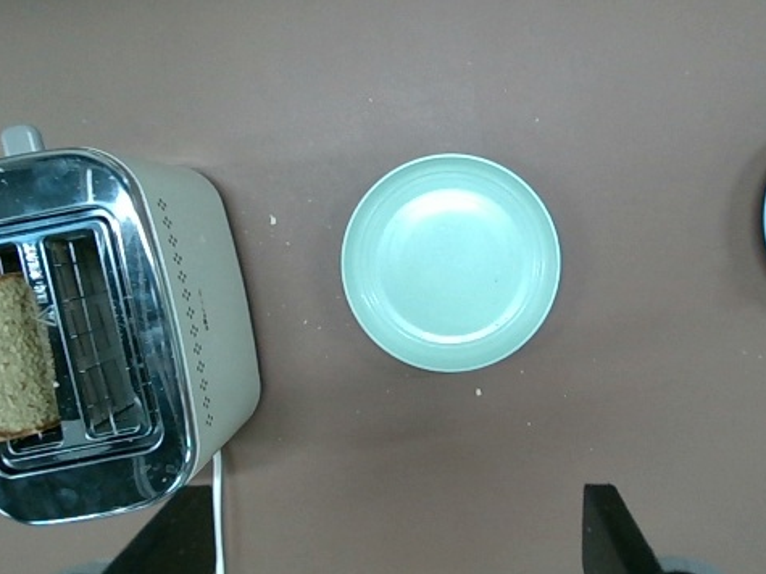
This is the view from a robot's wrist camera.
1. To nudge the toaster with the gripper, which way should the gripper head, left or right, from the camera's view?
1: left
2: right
1
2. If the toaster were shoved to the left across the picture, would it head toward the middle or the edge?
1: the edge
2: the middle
1
